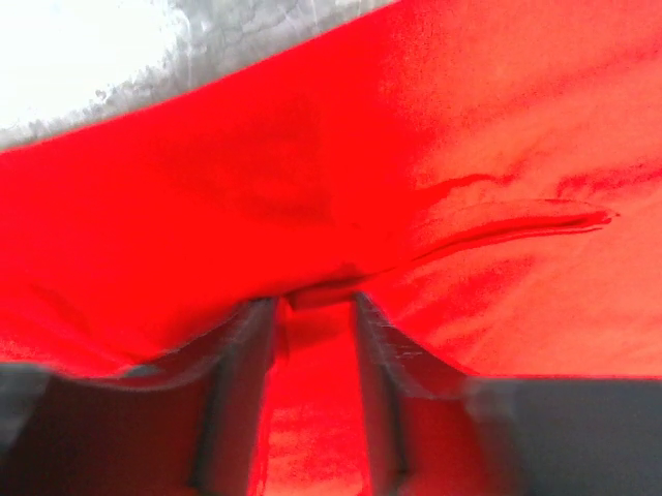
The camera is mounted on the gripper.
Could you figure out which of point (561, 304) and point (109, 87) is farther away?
point (561, 304)
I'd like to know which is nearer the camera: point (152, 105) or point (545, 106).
point (152, 105)
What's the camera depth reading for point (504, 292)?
about 19.4 cm
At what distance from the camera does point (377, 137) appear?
about 14.2 cm
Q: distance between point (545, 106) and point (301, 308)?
about 12.4 cm
